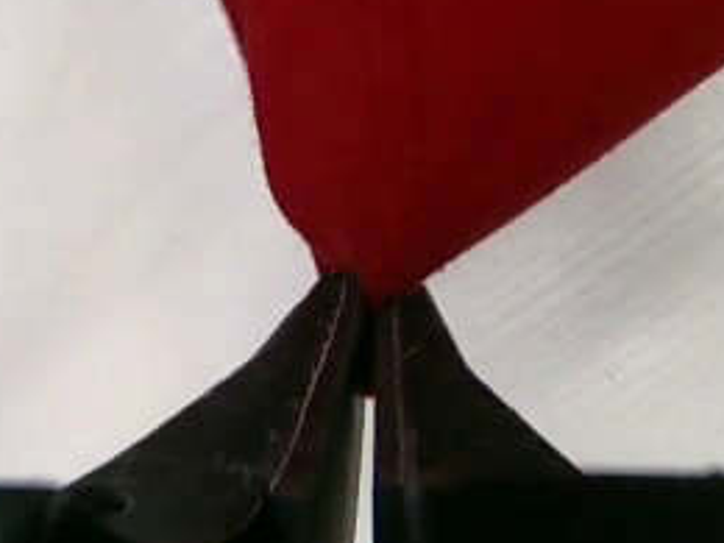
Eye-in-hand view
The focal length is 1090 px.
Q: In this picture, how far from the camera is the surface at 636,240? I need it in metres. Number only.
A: 0.256
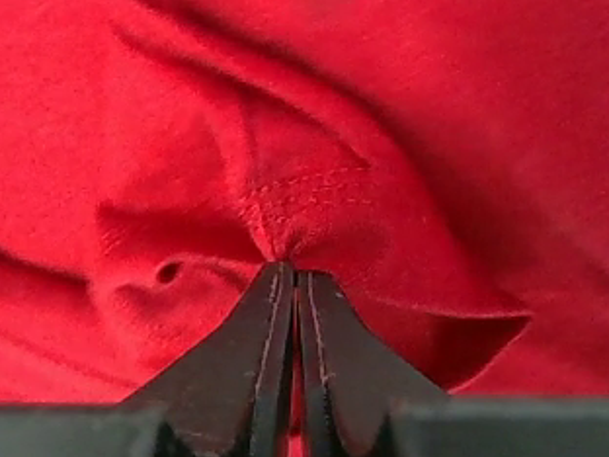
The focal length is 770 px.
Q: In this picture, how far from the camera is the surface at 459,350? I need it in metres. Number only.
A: 0.170
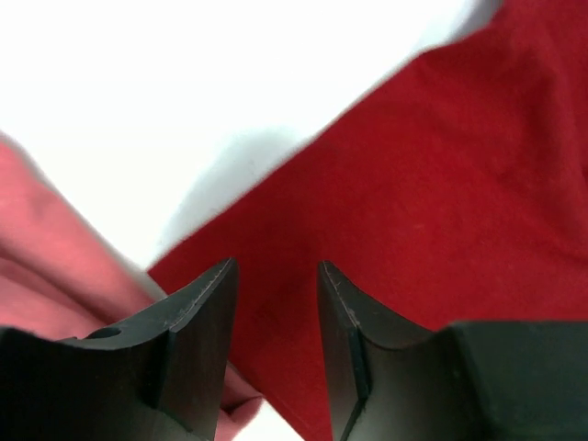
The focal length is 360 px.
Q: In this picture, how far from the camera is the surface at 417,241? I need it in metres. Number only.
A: 0.165
